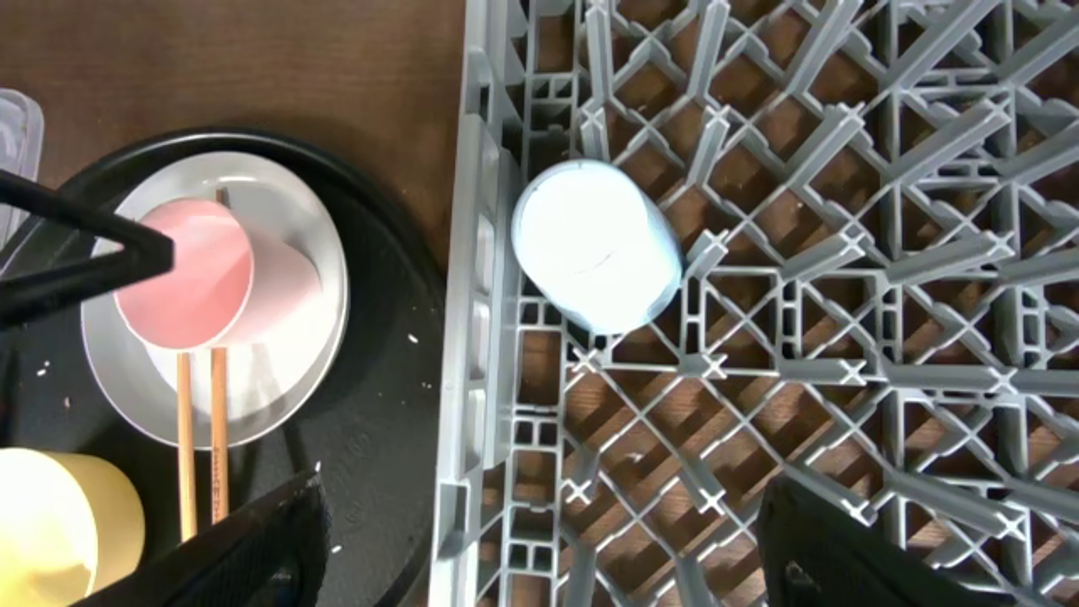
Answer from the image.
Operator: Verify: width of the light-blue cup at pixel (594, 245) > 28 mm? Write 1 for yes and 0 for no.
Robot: 1
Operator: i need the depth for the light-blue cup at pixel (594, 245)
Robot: 21.9 cm
